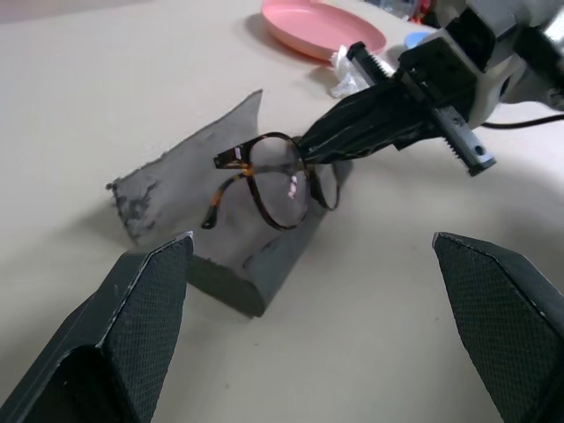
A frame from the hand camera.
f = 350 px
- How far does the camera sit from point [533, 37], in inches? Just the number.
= 5.9
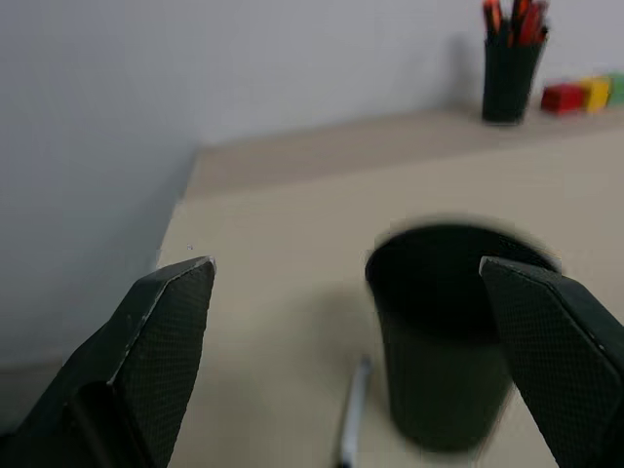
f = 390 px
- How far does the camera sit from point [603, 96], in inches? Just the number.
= 22.5
